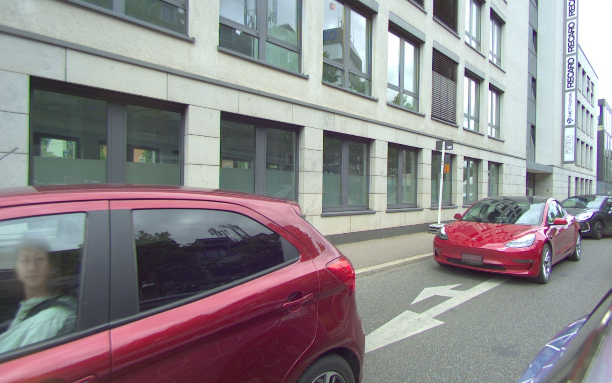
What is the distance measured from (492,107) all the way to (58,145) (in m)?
16.9

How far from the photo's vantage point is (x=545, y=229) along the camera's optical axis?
5.44 meters

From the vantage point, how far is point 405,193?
34.4ft

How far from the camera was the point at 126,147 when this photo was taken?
16.7 ft

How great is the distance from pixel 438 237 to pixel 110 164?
5988 millimetres

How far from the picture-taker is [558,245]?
5.79 metres

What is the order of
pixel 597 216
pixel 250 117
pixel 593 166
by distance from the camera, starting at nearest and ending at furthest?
pixel 250 117 < pixel 597 216 < pixel 593 166

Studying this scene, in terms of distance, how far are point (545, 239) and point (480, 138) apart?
9.57 metres

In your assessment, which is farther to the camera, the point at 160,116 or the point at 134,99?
the point at 160,116

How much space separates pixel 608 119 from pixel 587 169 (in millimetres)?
16753

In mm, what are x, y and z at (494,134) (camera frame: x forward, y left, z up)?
(15552, -9474, 2508)

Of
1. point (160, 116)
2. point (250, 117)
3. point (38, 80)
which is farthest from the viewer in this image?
point (160, 116)

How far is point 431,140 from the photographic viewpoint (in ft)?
36.5

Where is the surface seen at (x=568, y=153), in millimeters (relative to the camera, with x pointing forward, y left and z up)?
(24594, -20733, 2585)

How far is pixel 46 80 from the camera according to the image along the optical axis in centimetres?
439

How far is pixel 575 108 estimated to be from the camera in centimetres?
2431

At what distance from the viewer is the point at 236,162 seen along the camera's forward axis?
638cm

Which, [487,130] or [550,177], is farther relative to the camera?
[550,177]

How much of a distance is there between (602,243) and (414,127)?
20.7ft

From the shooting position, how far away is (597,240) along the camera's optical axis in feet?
31.9

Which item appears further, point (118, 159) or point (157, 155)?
point (157, 155)

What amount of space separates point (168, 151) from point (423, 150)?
8.44 meters

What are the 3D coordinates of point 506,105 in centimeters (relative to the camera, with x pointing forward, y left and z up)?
(1611, -1039, 404)
